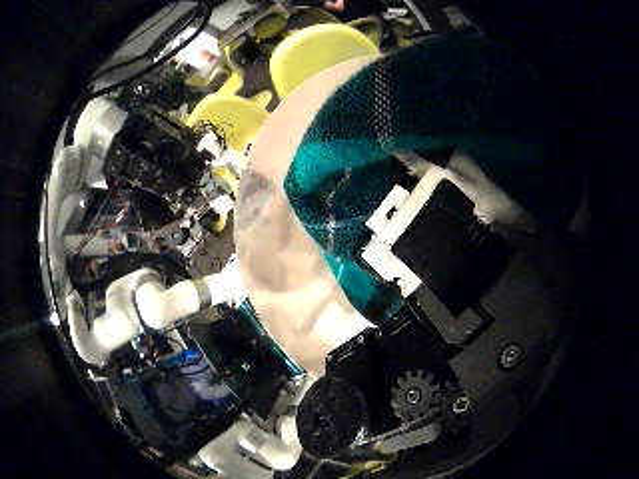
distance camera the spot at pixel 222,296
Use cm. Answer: 39.6 centimetres from the camera.
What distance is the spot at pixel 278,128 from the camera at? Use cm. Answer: The camera is 32.6 centimetres from the spot at pixel 278,128.
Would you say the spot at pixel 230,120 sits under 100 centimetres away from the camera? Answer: Yes
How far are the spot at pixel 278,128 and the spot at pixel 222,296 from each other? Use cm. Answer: My estimate is 49.8 centimetres.
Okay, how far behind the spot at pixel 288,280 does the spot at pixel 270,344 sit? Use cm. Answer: Just about 11.4 centimetres.
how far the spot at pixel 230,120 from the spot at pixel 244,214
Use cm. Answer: It's about 67.0 centimetres.
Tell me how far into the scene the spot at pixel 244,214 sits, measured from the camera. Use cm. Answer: That's 37.2 centimetres.
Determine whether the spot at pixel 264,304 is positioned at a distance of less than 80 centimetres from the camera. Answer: Yes
